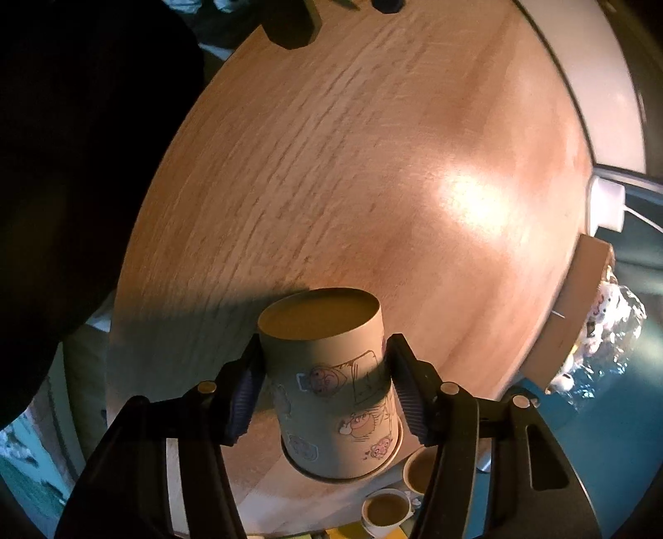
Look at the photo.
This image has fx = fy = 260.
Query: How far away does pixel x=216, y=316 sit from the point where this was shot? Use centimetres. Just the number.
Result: 12
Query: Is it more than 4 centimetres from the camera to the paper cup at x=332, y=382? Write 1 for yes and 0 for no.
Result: 1
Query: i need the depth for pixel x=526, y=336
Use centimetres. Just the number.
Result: 27
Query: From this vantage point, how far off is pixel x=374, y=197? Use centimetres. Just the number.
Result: 13
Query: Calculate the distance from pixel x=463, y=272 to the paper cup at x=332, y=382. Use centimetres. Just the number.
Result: 14
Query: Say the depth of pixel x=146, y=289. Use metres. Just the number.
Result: 0.10
